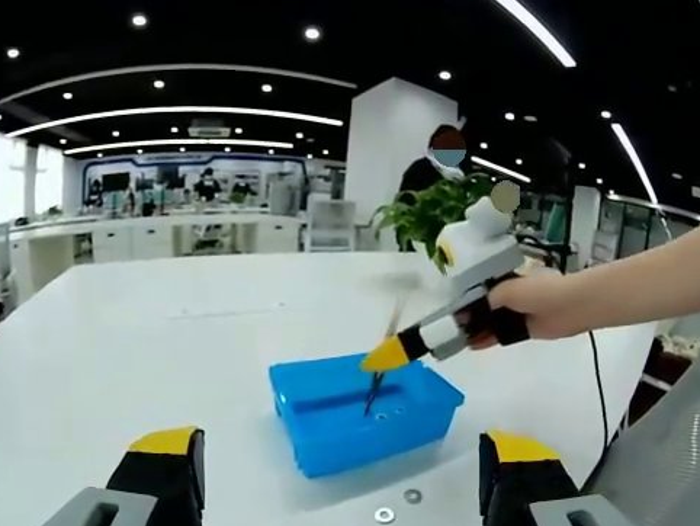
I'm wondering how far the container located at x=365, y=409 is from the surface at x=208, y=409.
0.17 m
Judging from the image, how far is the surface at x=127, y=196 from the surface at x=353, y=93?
4.14 m
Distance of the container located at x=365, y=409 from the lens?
0.31 m
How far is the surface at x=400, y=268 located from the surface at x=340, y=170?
4.35 m
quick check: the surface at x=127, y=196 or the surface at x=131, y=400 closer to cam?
the surface at x=131, y=400
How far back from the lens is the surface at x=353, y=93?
3.98 m
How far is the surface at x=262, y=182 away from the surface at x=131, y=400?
5.02 m
